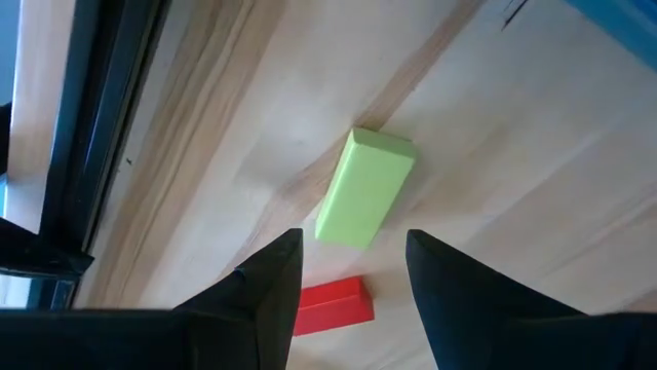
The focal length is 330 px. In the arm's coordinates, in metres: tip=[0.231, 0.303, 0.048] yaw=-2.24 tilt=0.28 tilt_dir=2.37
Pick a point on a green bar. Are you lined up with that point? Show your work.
Green bar: at (363, 188)
Where the gripper would land: (357, 170)
Error right in the picture ≈ 0.003 m
Error up in the picture ≈ -0.010 m
Picture right, in the arm's axes = (cos(yaw), sin(yaw)) = (cos(-2.24), sin(-2.24)) = (-0.620, -0.784)
Picture up, in the arm's axes = (-sin(yaw), cos(yaw)) = (0.784, -0.620)
Move = error right × picture right + error up × picture up = 0.003 × (-0.620, -0.784) + (-0.010) × (0.784, -0.620) = (-0.010, 0.004) m
New position = tip + move = (0.231, 0.303) + (-0.010, 0.004) = (0.221, 0.307) m
Distance to move = √((-0.010)² + 0.004²) = 0.011 m
Lined up (within 0.02 m)? 0.011 < 0.02, so yes
